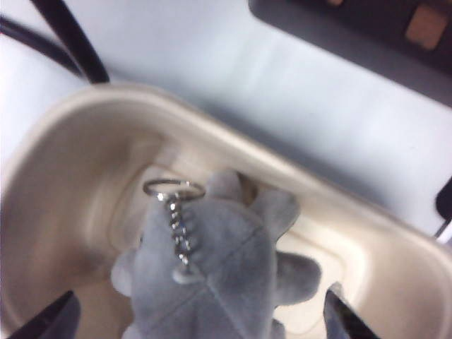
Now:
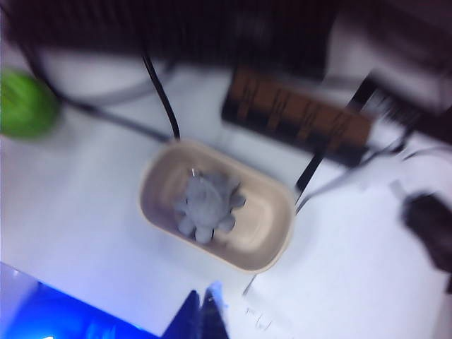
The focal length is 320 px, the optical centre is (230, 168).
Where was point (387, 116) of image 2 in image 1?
out of view
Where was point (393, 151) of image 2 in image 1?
out of view
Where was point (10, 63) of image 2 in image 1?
out of view
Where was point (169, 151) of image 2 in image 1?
[72, 126]
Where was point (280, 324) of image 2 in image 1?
out of view
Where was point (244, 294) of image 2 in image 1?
out of view
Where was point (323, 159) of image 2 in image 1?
out of view
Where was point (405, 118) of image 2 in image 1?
out of view
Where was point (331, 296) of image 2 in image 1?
out of view
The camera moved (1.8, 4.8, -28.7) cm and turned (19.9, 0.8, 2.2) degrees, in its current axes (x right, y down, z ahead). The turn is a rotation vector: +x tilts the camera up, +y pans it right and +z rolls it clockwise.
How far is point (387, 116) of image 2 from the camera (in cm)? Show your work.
Match in image 1: out of view, so can't triangulate
Depth: about 47.0 cm
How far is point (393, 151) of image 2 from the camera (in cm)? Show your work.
Match in image 1: out of view, so can't triangulate
Depth: about 45.5 cm
